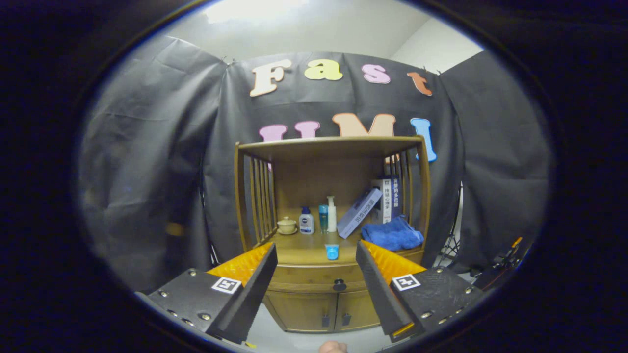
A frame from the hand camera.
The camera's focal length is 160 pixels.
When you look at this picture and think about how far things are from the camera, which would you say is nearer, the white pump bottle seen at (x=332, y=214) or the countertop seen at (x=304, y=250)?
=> the countertop
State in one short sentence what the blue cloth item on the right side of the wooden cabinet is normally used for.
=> It is normally used for drying or wiping things.
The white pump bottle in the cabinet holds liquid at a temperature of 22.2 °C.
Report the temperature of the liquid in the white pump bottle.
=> 22.2 °C
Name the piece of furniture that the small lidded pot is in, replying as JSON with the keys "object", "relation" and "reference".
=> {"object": "small lidded pot", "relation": "in", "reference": "wooden cabinet"}
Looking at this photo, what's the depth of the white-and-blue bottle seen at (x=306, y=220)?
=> 0.672 metres
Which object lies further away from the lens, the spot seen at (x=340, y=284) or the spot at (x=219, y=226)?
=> the spot at (x=219, y=226)
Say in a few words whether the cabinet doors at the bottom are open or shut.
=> Shut
